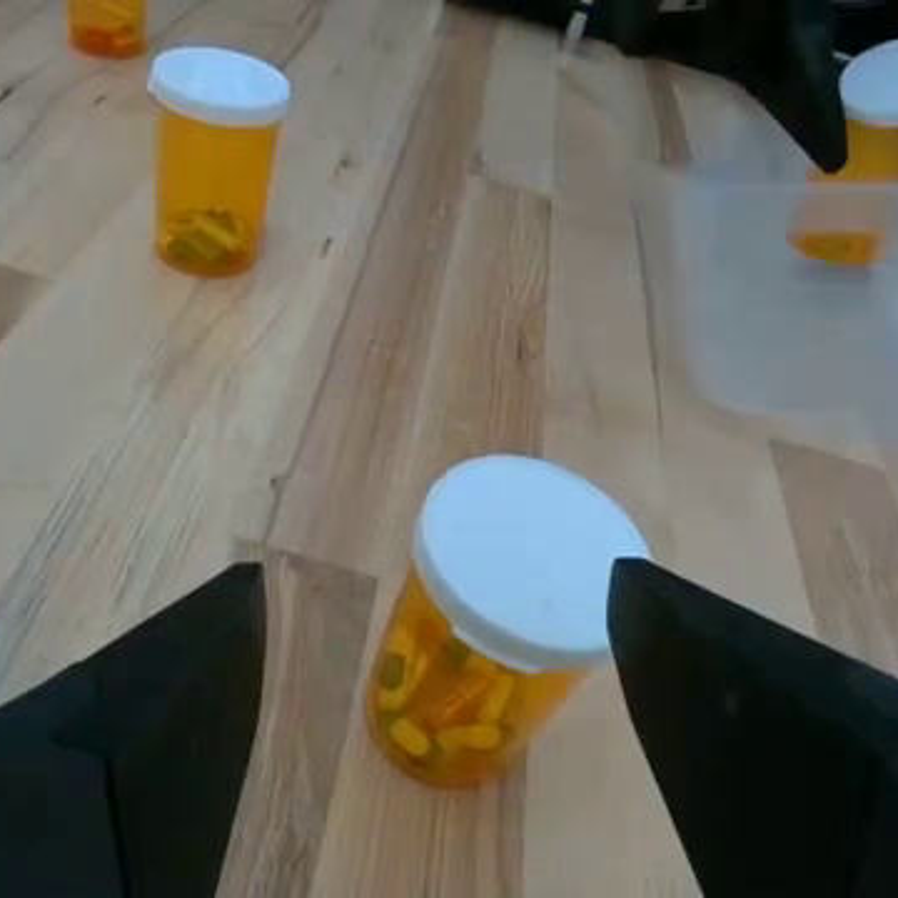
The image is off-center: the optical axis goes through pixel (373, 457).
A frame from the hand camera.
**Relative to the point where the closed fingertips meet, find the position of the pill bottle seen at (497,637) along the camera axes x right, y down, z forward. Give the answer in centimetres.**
(1.2, 1.3, 3.2)

